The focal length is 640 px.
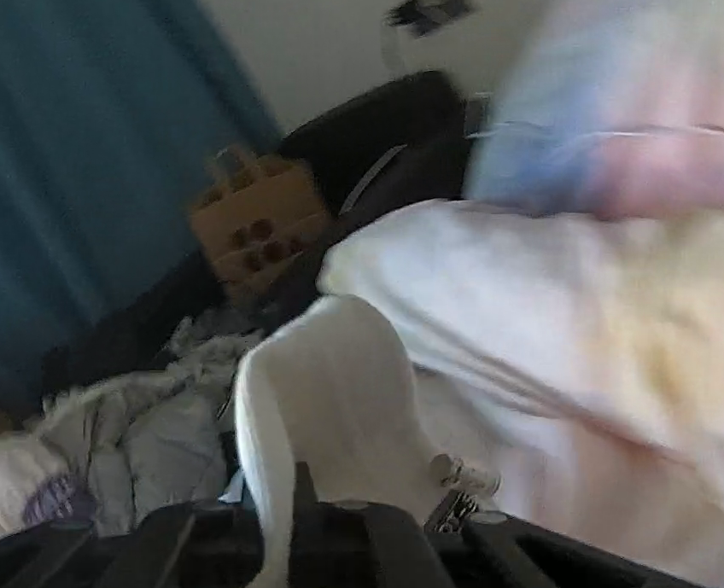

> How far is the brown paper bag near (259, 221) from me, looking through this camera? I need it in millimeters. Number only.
1424
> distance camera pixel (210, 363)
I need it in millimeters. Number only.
1162
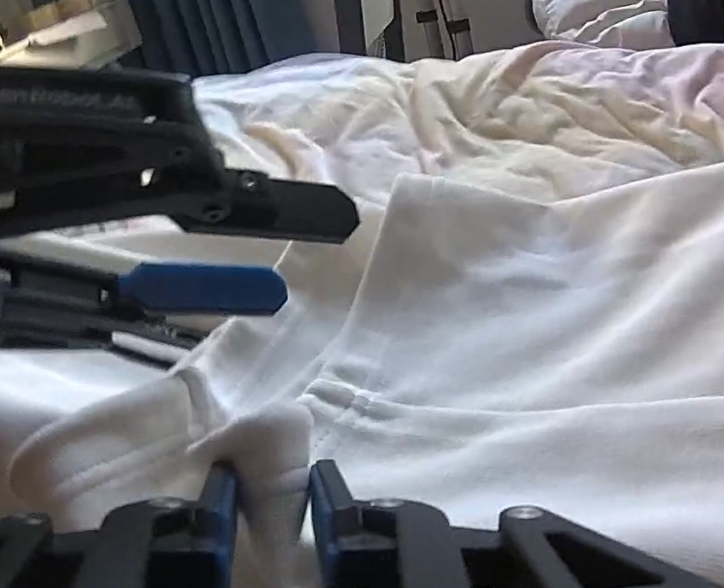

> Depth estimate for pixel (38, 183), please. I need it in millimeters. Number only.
132
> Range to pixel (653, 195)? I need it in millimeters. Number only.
278
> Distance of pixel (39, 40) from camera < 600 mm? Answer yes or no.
No
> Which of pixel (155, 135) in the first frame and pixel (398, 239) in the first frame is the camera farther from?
pixel (155, 135) in the first frame
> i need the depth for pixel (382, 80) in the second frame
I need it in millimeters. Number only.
556
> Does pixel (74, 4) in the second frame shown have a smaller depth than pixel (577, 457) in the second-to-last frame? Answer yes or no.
No
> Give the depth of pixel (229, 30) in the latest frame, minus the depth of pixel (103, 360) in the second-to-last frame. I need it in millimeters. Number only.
548
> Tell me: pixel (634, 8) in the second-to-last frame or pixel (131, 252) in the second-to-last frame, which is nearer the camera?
pixel (634, 8) in the second-to-last frame
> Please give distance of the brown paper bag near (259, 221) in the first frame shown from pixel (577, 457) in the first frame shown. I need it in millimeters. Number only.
1151
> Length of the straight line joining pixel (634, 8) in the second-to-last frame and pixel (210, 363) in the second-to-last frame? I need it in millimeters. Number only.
935
